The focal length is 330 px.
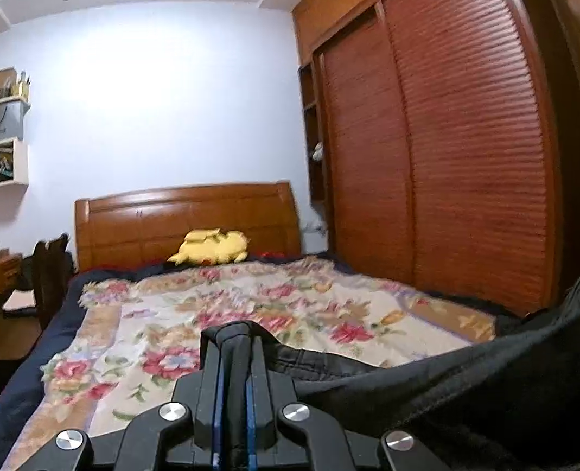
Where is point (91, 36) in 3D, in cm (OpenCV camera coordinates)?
(-127.3, -143.0, 170.8)

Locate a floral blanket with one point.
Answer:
(244, 313)

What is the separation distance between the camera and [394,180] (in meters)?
1.457

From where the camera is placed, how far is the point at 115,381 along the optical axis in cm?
66.1

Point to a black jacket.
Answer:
(472,394)

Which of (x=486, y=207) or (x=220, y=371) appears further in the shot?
(x=486, y=207)

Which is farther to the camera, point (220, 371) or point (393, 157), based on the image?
point (393, 157)

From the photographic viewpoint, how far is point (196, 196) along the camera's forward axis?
6.565 ft

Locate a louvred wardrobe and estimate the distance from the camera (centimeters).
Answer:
[461, 145], 107.0 centimeters

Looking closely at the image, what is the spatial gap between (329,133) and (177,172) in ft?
3.194

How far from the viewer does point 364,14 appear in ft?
4.668

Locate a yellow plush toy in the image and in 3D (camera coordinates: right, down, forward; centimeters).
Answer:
[214,246], at (-41.5, 6.0, 181.9)

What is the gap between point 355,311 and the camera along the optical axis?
3.621 ft

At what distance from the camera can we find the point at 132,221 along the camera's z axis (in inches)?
71.91

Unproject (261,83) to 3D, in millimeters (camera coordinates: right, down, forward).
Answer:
(-170, -1086, 2220)

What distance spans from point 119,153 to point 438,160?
1764 mm

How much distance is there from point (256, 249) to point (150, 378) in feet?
4.729

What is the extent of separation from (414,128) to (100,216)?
174.4cm

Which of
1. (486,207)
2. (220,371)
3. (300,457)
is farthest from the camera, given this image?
(486,207)

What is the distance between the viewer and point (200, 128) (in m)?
2.058

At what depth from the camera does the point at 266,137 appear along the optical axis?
2.243 metres
